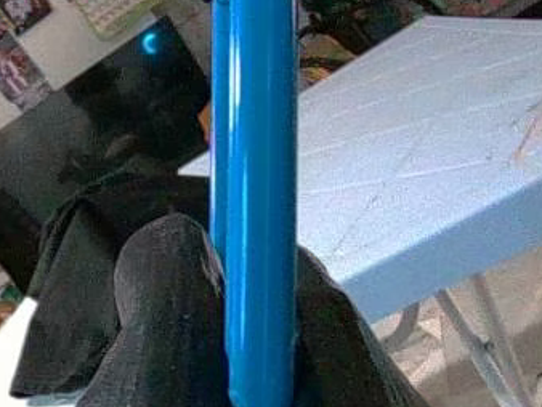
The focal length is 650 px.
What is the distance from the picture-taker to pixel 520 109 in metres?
0.586

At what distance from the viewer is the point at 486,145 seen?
0.559m

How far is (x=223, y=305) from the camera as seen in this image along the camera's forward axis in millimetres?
70

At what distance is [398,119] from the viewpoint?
0.751 metres

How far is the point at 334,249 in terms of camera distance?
1.740ft

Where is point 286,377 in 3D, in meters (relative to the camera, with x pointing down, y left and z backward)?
(0.017, -0.001, -0.062)

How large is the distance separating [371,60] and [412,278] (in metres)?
0.682

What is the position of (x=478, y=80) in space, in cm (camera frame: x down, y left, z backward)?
(-12.5, -21.0, -72.0)

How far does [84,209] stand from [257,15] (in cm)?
59.3

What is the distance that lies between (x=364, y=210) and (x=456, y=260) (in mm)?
108

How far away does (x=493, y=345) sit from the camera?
0.915m

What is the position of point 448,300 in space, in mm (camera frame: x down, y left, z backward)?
(135, -240, -932)

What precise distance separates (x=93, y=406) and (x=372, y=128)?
0.725m

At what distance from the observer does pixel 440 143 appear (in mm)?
620

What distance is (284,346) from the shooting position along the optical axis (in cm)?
6.2

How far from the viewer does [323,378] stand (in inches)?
2.43
